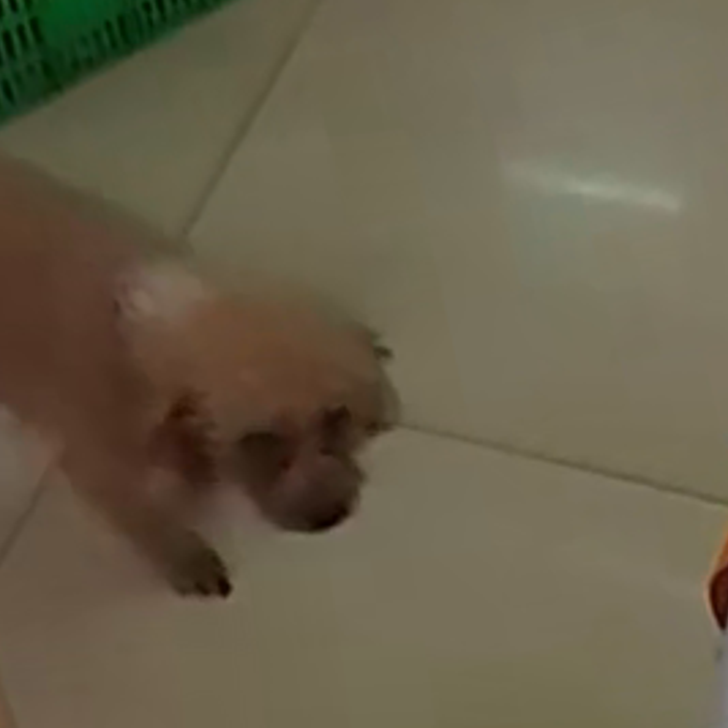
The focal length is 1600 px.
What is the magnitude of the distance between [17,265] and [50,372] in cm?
8.8

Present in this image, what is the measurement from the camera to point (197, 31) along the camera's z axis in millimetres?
1711

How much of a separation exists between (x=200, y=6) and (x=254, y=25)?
0.079 m

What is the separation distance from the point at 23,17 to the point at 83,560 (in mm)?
624

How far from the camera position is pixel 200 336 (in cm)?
103.1

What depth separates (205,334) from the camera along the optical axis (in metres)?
1.034

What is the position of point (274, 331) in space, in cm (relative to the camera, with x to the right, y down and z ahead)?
(-5.9, -2.2, 104.3)

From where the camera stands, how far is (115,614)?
130.4 centimetres

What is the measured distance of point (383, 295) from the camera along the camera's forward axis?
169.7 cm

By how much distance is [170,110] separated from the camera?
5.632 ft

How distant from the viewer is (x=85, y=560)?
1299 mm

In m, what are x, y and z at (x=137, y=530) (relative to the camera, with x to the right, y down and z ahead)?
(-0.184, 0.135, 1.301)

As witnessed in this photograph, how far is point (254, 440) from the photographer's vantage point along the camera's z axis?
1.008 m

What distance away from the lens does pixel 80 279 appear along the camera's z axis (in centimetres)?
121.6

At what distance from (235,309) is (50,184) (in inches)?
9.34

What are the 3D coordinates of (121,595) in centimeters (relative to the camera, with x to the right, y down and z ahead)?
(-19.8, 18.8, 130.4)

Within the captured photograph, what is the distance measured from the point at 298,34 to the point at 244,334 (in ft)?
2.430

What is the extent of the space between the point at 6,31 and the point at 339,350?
30.28 inches
